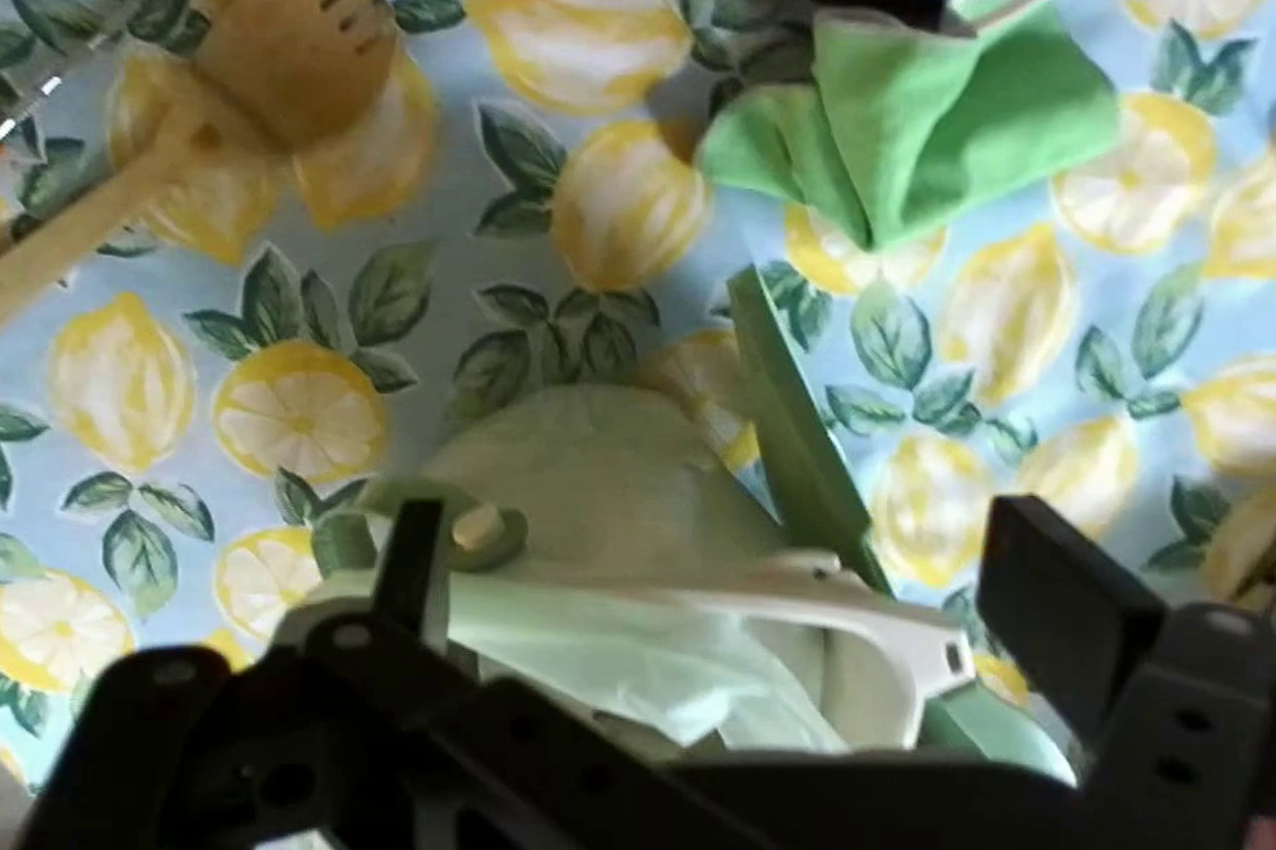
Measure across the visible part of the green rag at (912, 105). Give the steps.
Real size ≈ 14.7 cm
Endpoints: (740, 186), (1067, 33)
Size in the image = √((1067 − 740)² + (186 − 33)²) = 361 px
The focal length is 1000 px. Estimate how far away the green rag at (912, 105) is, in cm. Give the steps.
Depth = focal length × real size ÷ size in the image = 1000 × 14.7 ÷ 361 = 40.7 cm
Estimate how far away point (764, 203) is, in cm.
45.4
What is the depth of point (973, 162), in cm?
42.3
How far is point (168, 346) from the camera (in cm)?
47.1
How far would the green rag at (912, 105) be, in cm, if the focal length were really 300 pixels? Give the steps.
Depth = focal length × real size ÷ size in the image = 300 × 14.7 ÷ 361 = 12.2 cm
